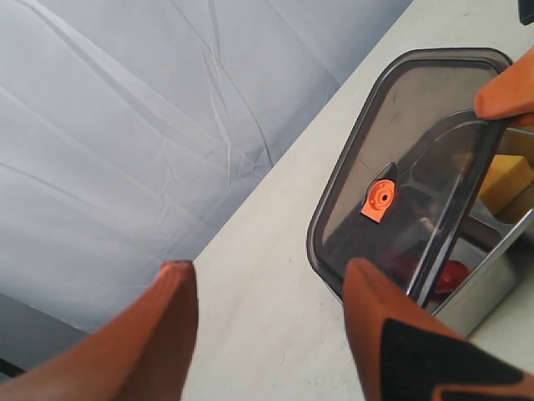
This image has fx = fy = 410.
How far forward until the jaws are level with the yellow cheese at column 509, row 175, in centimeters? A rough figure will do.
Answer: 24 centimeters
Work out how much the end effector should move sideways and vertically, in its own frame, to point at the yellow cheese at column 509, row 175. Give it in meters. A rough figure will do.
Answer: 0.21 meters to the right, 0.05 meters down
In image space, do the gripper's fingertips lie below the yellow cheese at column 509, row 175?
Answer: yes
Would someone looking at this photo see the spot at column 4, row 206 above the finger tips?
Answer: yes
